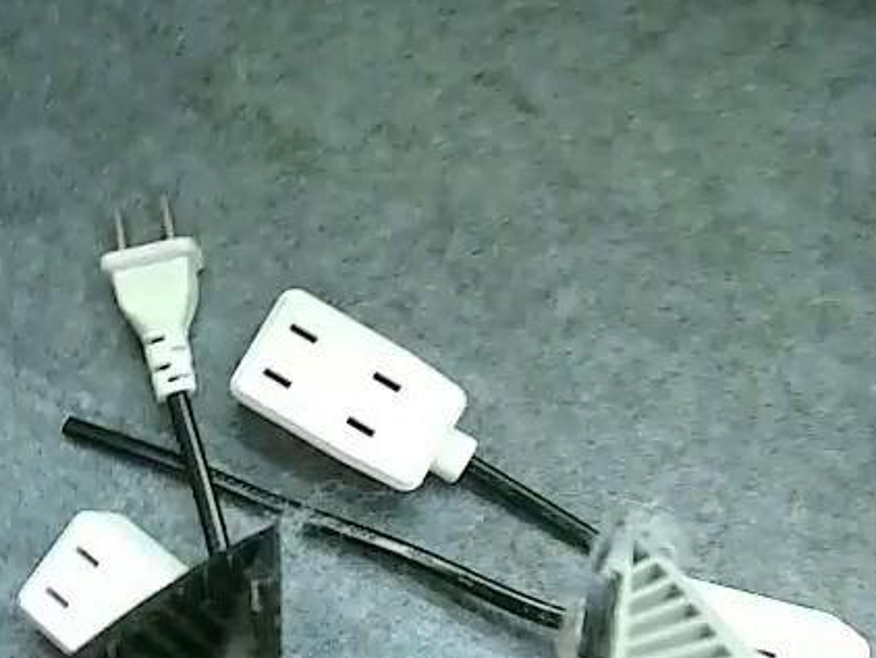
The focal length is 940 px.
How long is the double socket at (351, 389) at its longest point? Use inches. 2.1
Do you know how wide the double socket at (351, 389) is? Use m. 0.030
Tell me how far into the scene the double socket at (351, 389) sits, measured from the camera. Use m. 0.211
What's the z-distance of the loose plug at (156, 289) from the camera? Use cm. 23.4
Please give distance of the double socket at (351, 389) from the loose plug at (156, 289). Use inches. 2.3
